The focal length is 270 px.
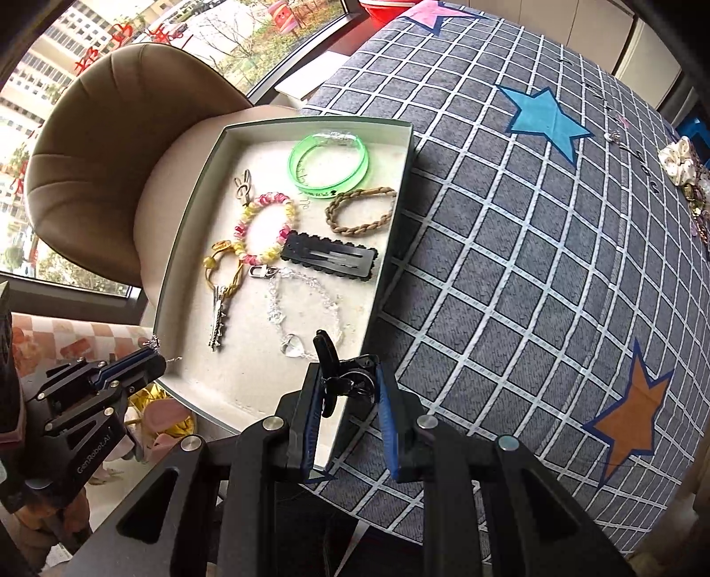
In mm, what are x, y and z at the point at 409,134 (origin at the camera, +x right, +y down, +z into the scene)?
(51, -141, 192)

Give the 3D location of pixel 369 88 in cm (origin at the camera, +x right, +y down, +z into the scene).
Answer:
(2.5, -24.9, 24.4)

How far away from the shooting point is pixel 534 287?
18.6 centimetres

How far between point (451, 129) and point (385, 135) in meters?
0.071

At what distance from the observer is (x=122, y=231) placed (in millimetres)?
483

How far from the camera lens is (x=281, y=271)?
0.234 meters

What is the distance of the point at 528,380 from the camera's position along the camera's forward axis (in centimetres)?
18.0

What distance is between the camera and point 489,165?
0.206 meters

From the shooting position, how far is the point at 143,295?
83.1 centimetres

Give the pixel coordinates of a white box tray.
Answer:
[177,284]

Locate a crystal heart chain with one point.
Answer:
(292, 344)

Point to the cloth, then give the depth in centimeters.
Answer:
(532, 266), 18.9 centimeters

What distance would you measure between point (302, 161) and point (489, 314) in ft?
0.731

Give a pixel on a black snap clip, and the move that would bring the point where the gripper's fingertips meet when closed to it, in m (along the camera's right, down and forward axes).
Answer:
(330,257), offset (-0.015, -0.074, 0.091)

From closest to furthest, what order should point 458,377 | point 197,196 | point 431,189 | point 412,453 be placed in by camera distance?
1. point 412,453
2. point 458,377
3. point 431,189
4. point 197,196

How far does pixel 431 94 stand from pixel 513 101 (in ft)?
0.327

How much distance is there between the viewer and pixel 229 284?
0.814 ft

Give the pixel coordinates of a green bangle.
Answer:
(328, 161)

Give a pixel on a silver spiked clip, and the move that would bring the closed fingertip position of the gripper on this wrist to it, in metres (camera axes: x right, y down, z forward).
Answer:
(218,323), offset (-0.126, -0.017, 0.112)

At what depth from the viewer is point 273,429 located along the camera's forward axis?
0.253 ft

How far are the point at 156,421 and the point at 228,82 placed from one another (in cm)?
102.8

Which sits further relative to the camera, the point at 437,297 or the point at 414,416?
the point at 437,297

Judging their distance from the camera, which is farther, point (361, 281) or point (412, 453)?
point (361, 281)
